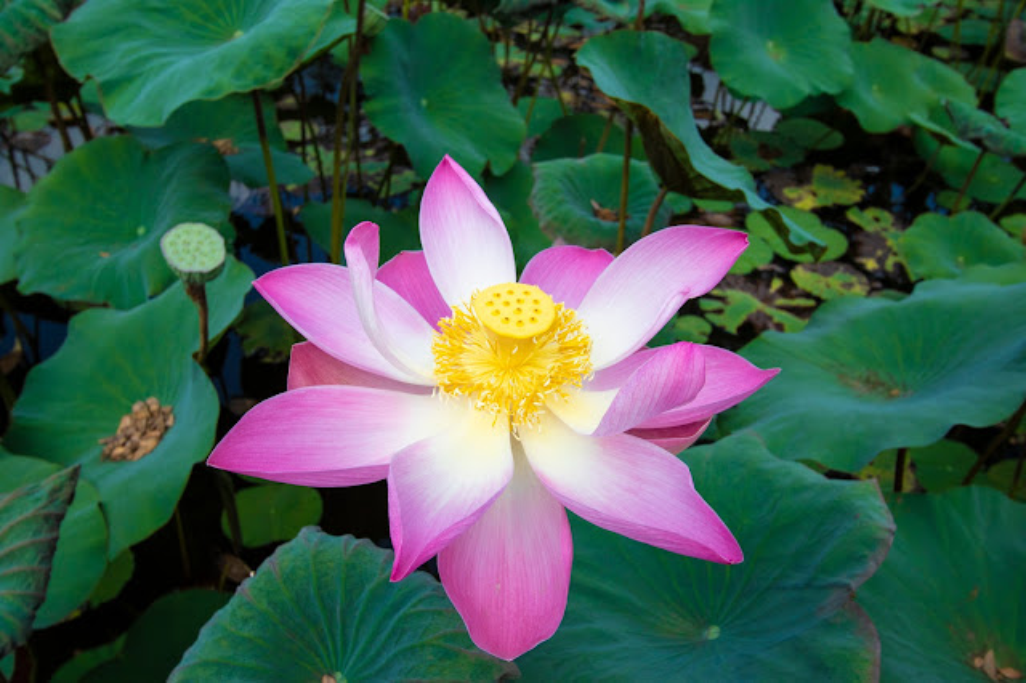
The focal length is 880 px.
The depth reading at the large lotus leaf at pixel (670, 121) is 61 cm.
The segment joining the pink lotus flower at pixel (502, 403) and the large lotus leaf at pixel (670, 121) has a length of 34 cm.
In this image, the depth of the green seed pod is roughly 46 cm.
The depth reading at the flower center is 36 cm.
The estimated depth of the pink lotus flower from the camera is 35 cm.
